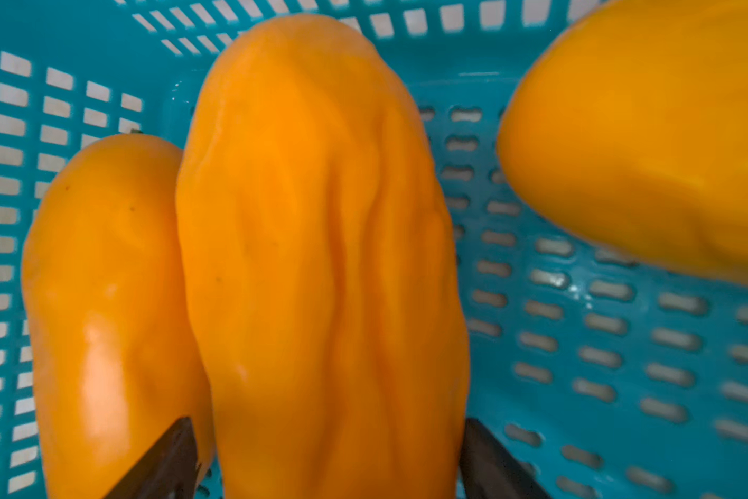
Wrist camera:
Left/right offset of the mango at column 318, row 266 with respect to the end effector, in centimetres? Leave out the unit. Positive means right.
-0.3
Camera frame question: should the TCP go up or down to point at the mango at column 318, row 266?
up
